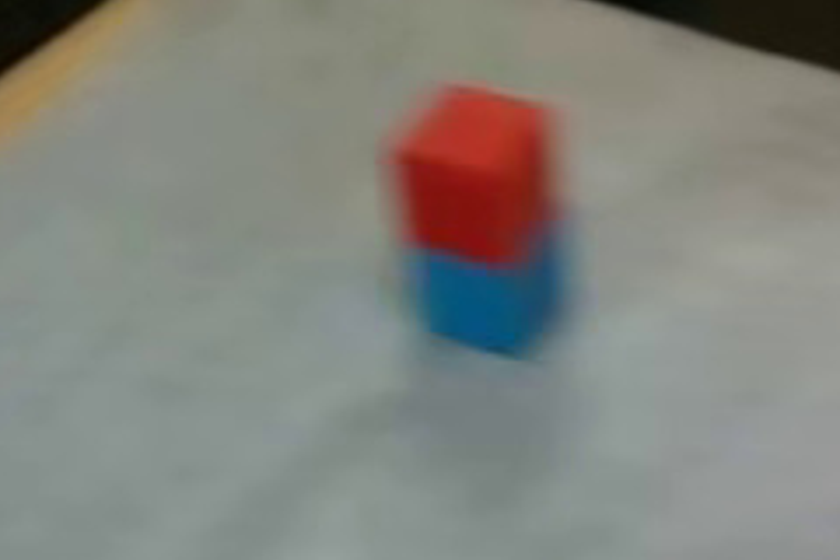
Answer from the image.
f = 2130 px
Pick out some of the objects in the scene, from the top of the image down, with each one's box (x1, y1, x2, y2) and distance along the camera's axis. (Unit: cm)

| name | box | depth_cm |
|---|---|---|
| red cube | [392, 88, 553, 266] | 66.3 |
| blue cube | [410, 217, 567, 357] | 70.3 |

